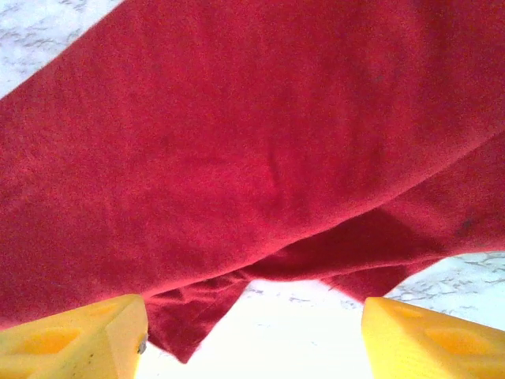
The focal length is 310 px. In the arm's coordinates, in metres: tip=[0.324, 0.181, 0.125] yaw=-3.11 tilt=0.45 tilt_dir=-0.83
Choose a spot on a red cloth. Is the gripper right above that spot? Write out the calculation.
Red cloth: pixel (237, 142)
Spot straight below the gripper: (304, 237)
Gap right in the image ≈ -0.042 m
Gap up in the image ≈ 0.057 m
Image right, in the arm's axes = (cos(yaw), sin(yaw)) = (cos(-3.11), sin(-3.11)) = (-1.000, -0.032)
Image up, in the arm's axes = (-sin(yaw), cos(yaw)) = (0.032, -1.000)
Move = gap right × image right + gap up × image up = -0.042 × (-1.000, -0.032) + 0.057 × (0.032, -1.000) = (0.044, -0.056) m
Target = tip + move = (0.324, 0.181) + (0.044, -0.056) = (0.368, 0.125) m
Distance to move = √(0.044² + (-0.056)²) = 0.071 m
Lined up (within 0.02 m)? 0.071 ≥ 0.02, so no
